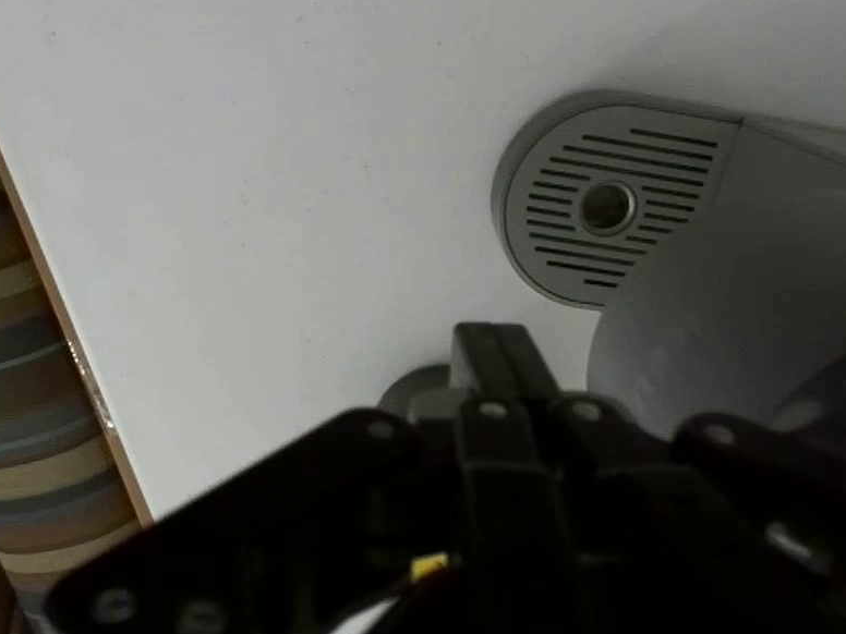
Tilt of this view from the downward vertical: 25 deg
